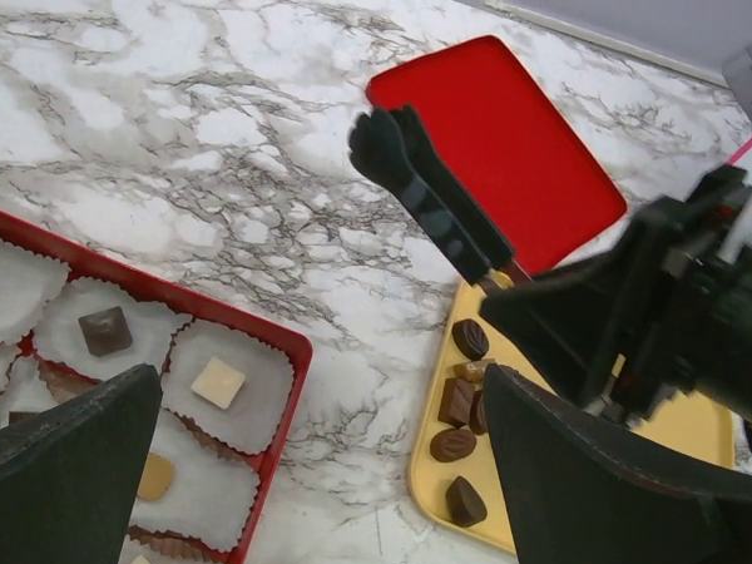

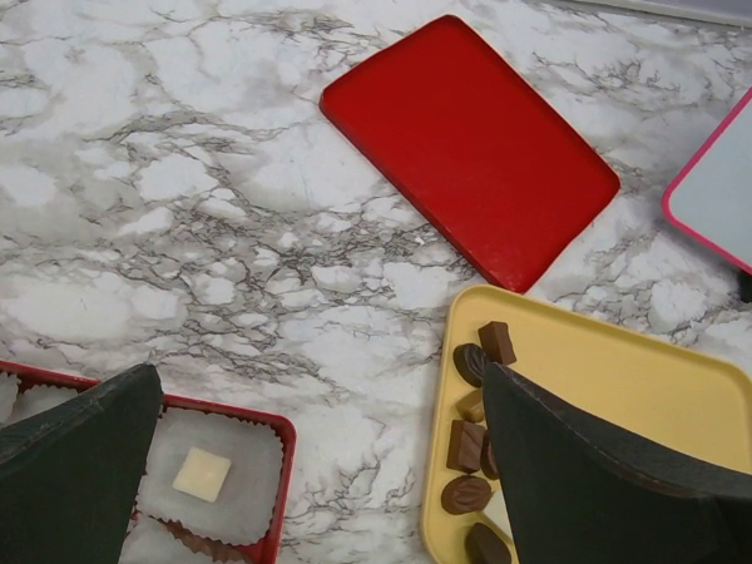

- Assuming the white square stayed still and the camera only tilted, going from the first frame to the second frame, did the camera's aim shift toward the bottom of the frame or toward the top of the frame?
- Toward the top of the frame.
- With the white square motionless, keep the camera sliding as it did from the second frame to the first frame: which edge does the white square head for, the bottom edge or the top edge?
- The top edge.
